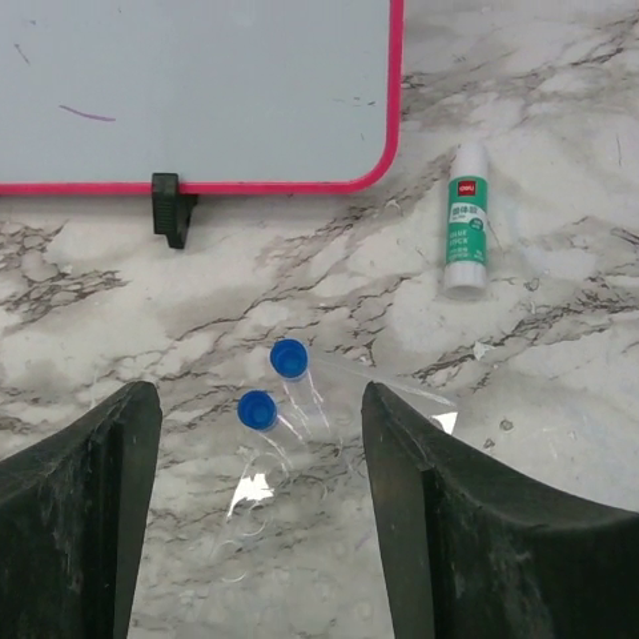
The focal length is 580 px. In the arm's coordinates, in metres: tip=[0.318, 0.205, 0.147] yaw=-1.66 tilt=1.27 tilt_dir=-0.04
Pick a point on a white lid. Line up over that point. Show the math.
White lid: at (465, 273)
Where the gripper would land: (314, 469)
Gap right in the image ≈ 0.077 m
Gap up in the image ≈ 0.085 m
Image right, in the arm's axes = (cos(yaw), sin(yaw)) = (cos(-1.66), sin(-1.66)) = (-0.089, -0.996)
Image up, in the arm's axes = (-sin(yaw), cos(yaw)) = (0.996, -0.089)
Move = gap right * image right + gap up * image up = 0.077 * (-0.089, -0.996) + 0.085 * (0.996, -0.089) = (0.078, -0.084) m
Goal = tip + move = (0.318, 0.205) + (0.078, -0.084) = (0.396, 0.121) m
Length of the move = sqrt(0.078^2 + (-0.084)^2) = 0.115 m
Lined up to begin with (within 0.02 m)? 0.115 >= 0.02, so no
